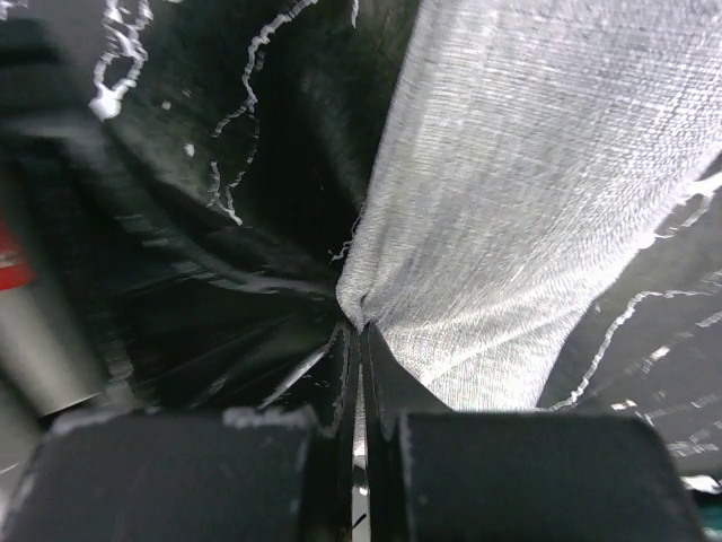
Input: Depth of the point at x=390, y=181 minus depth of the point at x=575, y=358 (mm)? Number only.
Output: -32
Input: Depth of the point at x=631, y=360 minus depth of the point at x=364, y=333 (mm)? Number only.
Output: 35
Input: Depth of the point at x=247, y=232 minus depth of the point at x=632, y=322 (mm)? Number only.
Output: -25
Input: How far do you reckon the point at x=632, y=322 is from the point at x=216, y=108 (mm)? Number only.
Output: 160
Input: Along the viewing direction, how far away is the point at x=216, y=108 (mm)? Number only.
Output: 141
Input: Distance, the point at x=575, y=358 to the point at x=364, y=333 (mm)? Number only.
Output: 91
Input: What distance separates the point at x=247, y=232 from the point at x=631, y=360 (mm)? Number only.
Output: 147
